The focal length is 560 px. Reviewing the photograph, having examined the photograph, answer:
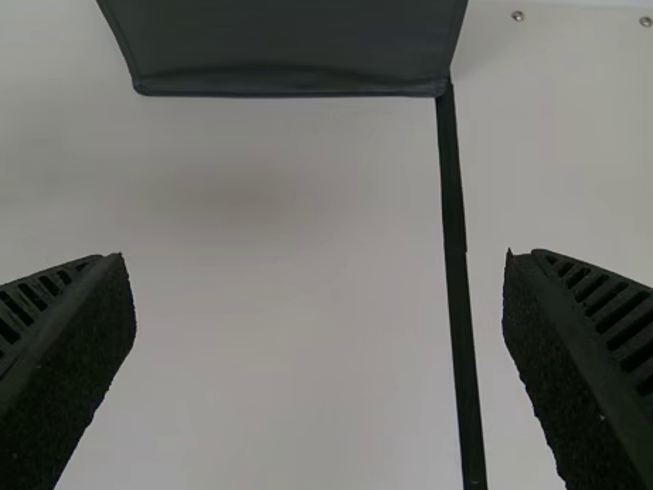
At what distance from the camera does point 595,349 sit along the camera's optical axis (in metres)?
0.081

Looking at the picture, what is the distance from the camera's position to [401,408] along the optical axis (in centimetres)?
41.7

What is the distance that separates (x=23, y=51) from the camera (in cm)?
55.4

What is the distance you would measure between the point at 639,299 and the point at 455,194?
0.407 m

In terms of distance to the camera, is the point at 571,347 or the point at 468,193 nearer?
the point at 571,347

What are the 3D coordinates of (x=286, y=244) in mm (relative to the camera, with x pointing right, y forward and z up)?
(-33, 470, 1)

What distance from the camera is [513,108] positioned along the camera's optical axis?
52.6 centimetres

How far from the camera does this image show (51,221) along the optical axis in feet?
1.574

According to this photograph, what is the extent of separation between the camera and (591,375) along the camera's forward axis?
0.077 metres

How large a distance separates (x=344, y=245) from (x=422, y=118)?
0.152 m

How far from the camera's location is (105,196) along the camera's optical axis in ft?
1.604

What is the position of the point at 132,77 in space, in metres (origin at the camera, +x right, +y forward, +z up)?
(-0.180, 0.521, 0.156)

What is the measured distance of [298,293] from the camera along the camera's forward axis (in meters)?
0.453

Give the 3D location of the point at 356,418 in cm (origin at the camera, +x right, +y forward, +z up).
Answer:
(2.2, 41.4, -12.8)

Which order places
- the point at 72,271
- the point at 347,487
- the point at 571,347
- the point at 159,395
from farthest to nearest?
the point at 159,395
the point at 347,487
the point at 72,271
the point at 571,347

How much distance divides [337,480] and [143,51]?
386 mm

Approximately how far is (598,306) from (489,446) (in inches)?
13.78

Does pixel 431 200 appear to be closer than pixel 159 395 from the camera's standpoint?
No

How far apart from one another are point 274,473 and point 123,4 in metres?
0.374

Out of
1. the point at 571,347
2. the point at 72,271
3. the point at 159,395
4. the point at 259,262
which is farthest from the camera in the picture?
the point at 259,262

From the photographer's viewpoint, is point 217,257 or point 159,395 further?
point 217,257

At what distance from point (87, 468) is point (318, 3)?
37.9cm

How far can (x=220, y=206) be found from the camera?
484 mm
